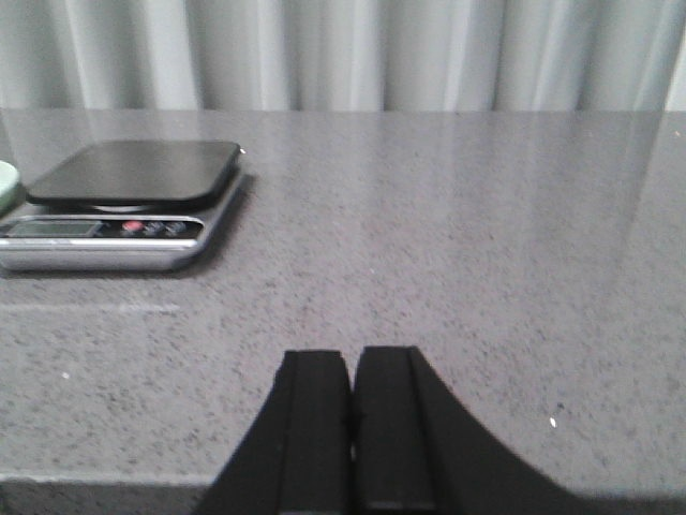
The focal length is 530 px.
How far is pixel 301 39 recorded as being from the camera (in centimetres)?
74.3

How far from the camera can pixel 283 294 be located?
32.3 centimetres

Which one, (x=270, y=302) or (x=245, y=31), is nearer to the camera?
(x=270, y=302)

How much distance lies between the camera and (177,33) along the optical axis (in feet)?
2.396

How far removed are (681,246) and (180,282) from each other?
0.348m

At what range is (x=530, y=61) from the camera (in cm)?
73.1

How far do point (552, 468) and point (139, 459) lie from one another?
16.4 centimetres

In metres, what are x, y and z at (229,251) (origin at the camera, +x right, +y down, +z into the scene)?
(-0.078, 0.005, 0.373)

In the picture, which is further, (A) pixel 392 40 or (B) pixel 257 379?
(A) pixel 392 40

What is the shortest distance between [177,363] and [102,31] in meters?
0.649

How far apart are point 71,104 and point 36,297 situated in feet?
1.937

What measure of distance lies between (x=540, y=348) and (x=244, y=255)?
0.199 m

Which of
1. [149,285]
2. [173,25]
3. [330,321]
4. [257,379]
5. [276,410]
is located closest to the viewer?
[276,410]

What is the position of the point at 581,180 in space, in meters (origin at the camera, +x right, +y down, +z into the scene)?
(0.229, -0.061, 0.503)

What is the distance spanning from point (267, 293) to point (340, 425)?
24.5cm

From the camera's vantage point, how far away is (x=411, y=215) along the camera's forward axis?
0.432 meters

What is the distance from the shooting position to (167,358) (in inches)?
10.61

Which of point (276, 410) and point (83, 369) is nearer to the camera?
point (276, 410)

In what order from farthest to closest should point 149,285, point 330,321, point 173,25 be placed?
1. point 173,25
2. point 149,285
3. point 330,321

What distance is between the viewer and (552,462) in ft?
0.692

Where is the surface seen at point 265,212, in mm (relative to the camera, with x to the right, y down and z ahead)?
(-61, -27, 436)

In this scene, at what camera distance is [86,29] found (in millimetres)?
739

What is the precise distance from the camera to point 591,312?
1.002ft
